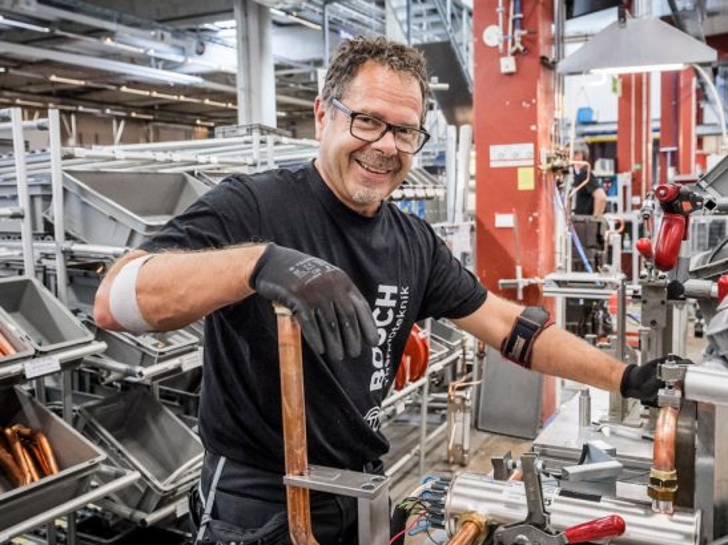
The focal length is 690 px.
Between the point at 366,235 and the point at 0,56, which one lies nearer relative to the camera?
the point at 366,235

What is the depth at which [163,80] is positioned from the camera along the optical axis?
12499mm

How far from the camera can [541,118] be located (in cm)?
482

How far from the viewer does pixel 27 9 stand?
7713 millimetres

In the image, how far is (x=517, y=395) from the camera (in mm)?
4844

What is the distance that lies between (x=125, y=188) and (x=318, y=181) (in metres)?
2.15

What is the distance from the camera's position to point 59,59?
1025 centimetres

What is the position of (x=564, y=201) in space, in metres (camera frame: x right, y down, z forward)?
(1.57, -0.56, 5.36)

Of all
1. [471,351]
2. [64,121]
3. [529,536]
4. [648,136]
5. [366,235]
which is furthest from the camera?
[64,121]

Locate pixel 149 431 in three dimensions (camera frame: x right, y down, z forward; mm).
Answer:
(-1013, 752, 3326)

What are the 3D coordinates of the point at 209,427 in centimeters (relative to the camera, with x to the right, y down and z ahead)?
(-34, 35, 157)

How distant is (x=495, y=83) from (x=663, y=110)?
27.5 ft

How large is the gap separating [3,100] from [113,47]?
25.4 feet

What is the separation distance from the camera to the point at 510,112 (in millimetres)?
4874

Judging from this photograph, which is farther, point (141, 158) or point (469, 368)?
point (469, 368)

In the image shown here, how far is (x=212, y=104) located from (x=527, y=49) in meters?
14.3

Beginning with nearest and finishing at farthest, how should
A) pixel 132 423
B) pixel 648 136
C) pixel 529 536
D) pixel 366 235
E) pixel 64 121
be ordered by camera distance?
1. pixel 529 536
2. pixel 366 235
3. pixel 132 423
4. pixel 648 136
5. pixel 64 121

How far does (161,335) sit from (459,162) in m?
3.01

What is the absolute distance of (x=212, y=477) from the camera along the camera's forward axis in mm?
1577

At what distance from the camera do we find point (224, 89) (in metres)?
14.3

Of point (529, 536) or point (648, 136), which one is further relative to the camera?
point (648, 136)

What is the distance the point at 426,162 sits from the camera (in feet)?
31.6

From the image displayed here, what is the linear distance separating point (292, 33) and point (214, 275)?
11093mm
